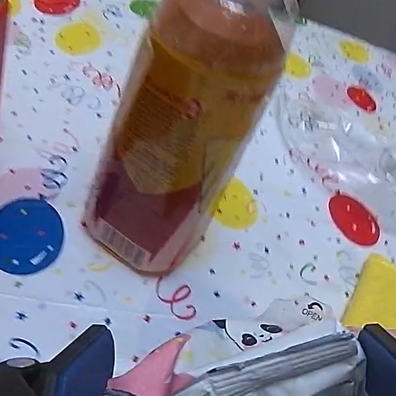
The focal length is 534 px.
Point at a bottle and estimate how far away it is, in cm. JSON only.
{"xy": [194, 118], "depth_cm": 21.6}
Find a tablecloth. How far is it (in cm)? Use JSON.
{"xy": [71, 302], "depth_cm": 26.3}
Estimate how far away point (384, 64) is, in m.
0.60
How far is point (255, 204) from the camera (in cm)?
36.1
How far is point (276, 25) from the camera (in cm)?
20.9
